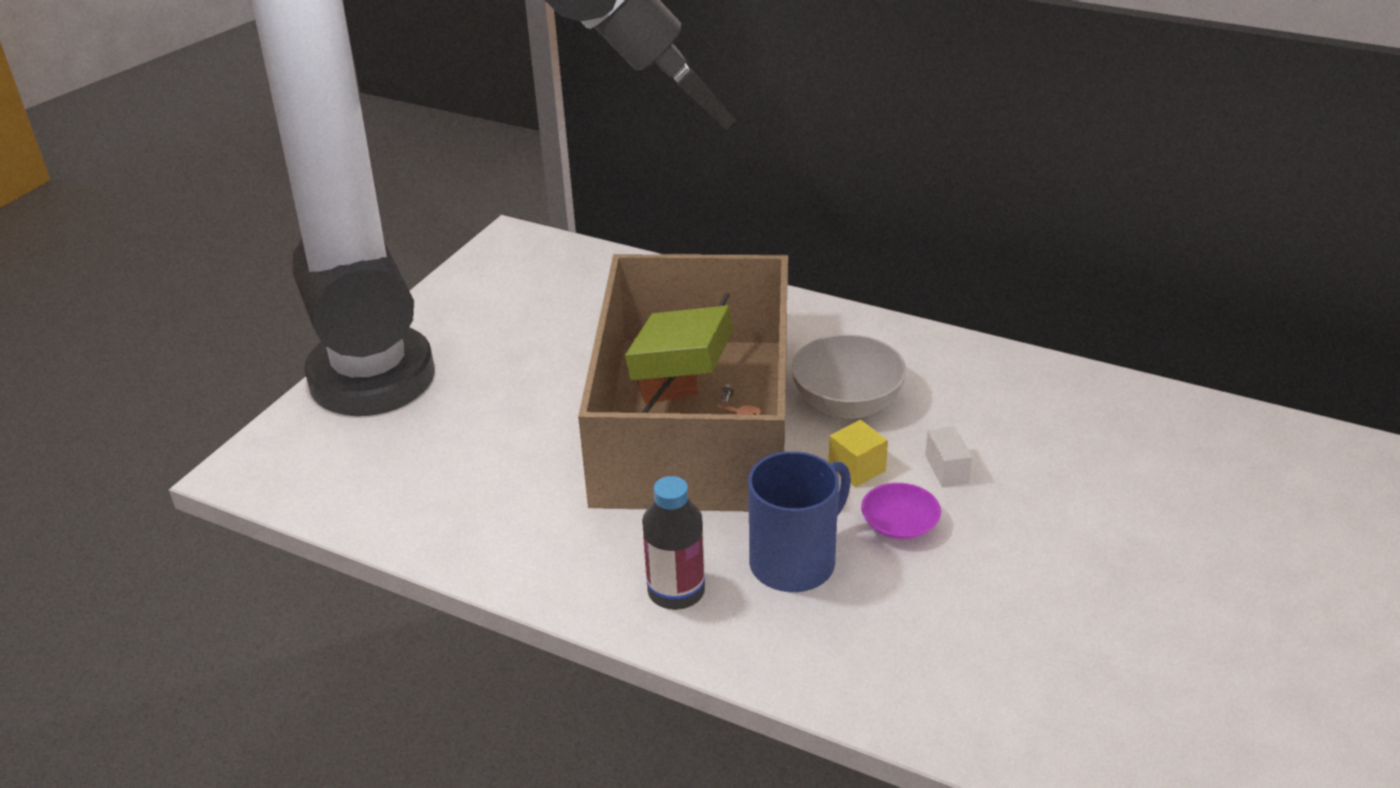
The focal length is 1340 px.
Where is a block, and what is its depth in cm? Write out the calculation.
Pixel: (948, 456)
Edge pixels: (935, 429), (962, 483)
Size in the image = √((962 − 935)² + (483 − 429)²) = 60 px
Actual size ≈ 6.3 cm
Distance = focal length × actual size / size in the image = 1340 × 6.3 / 60 = 140.7 cm
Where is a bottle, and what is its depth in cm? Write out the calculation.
Pixel: (673, 546)
Edge pixels: (644, 544), (703, 541)
Size in the image = √((703 − 644)² + (544 − 541)²) = 59 px
Actual size ≈ 5.4 cm
Distance = focal length × actual size / size in the image = 1340 × 5.4 / 59 = 122.6 cm
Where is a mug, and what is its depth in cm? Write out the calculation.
Pixel: (795, 534)
Edge pixels: (778, 590), (805, 452)
Size in the image = √((805 − 778)² + (590 − 452)²) = 141 px
Actual size ≈ 13.3 cm
Distance = focal length × actual size / size in the image = 1340 × 13.3 / 141 = 126.4 cm
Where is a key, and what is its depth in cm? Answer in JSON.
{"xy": [741, 410], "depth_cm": 148.1}
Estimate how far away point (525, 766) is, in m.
2.181
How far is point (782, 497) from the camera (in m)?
1.301
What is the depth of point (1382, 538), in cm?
130.3
